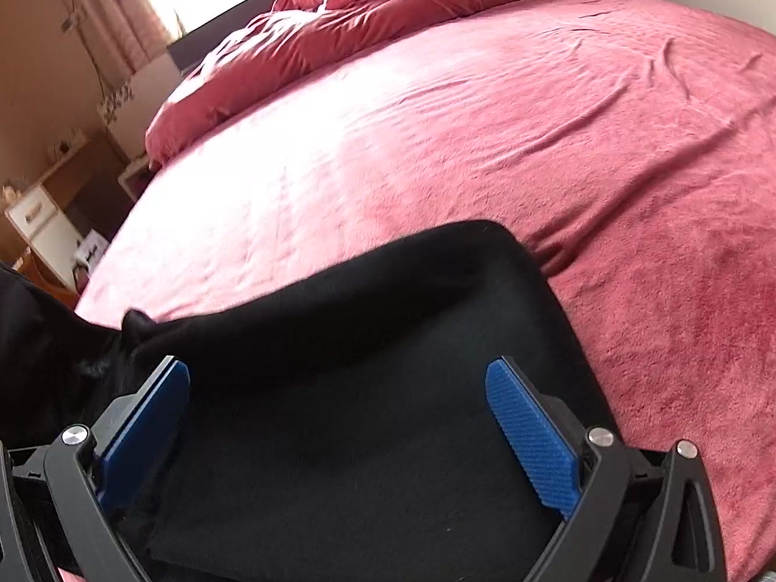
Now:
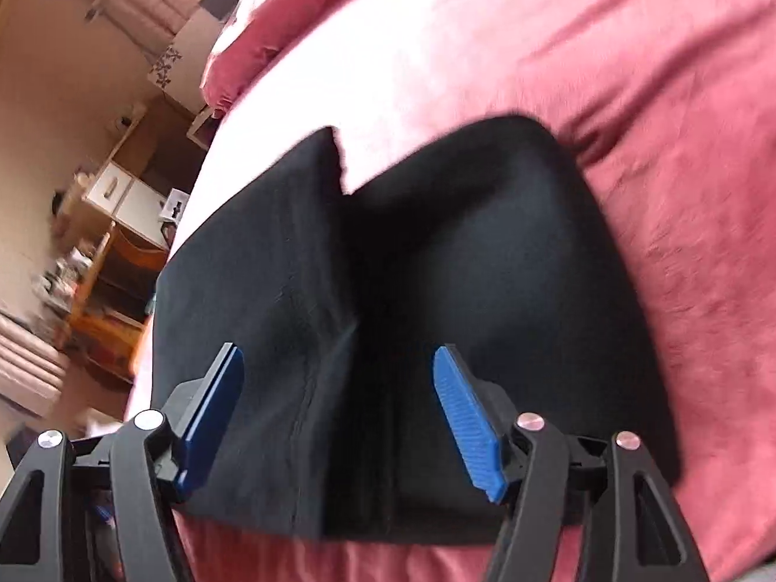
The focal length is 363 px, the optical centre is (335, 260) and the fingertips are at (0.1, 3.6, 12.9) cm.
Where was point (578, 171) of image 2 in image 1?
[544, 280]
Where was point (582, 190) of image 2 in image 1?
[550, 298]
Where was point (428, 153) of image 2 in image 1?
[400, 248]
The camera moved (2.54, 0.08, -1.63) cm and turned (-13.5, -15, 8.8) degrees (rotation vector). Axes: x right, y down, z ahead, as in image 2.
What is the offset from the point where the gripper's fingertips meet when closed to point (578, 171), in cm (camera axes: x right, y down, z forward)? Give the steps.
Match in image 1: (544, 280)
Lens distortion: too large to triangulate
Depth by eye ≈ 13.8 cm
Right of the camera ≈ 11.3 cm
Down from the camera ≈ -4.2 cm
From the fingertips = (right, down, depth) - fingertips = (11.3, -4.2, 13.8) - (0.1, 3.6, 12.9) = (11.2, -7.8, 0.9) cm
Between the fingers? no
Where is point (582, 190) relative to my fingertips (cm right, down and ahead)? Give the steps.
Match in image 1: (550, 298)
Lens distortion: significant, but it mostly cancels in the depth
Corrected for the turn = (550, 298) rotated by (13.5, 15, -8.8) degrees = (708, 160)
Parallax in x = 708 - 582 = 126 px
Pixels from centre = 708 - 335 = 373 px
Depth = (focal length * move right - pixels from centre * move ahead) / parallax = (363 * 2.54 - 373 * (-1.63)) / 126 = (922.02 - (-607.99)) / 126 = 1530.01 / 126 = 12.1 cm
Right of the camera ≈ 10.0 cm
Down from the camera ≈ -2.8 cm
From the fingertips = (right, down, depth) - fingertips = (10.0, -2.8, 12.1) - (0.1, 3.6, 12.9) = (9.9, -6.4, -0.8) cm
Between the fingers? no
